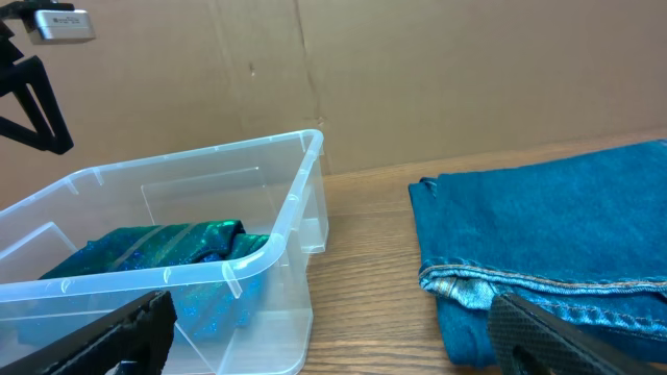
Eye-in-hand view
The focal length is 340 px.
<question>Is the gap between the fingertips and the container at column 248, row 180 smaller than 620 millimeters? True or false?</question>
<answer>True</answer>
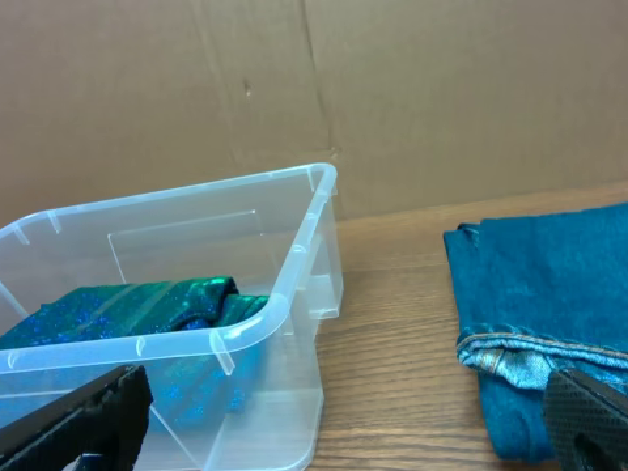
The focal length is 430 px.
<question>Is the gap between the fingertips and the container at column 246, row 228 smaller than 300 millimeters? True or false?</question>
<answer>False</answer>
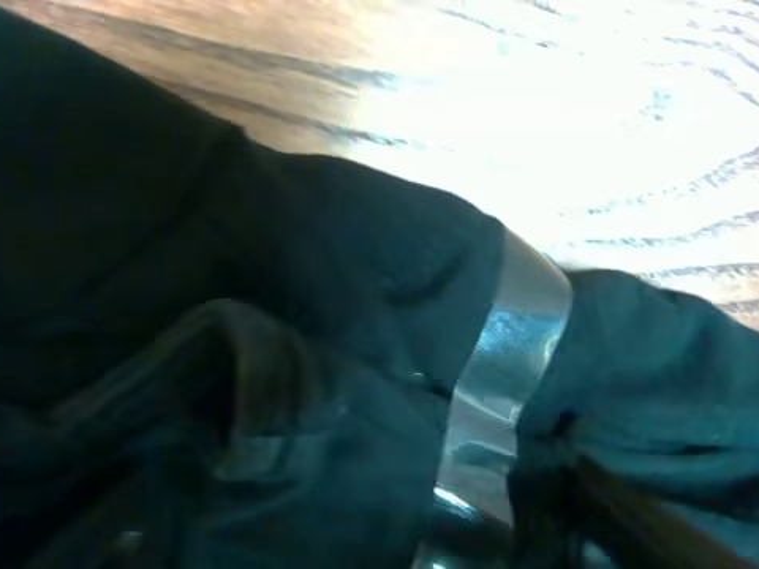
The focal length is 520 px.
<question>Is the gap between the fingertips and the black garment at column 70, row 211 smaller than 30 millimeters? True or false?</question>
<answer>False</answer>
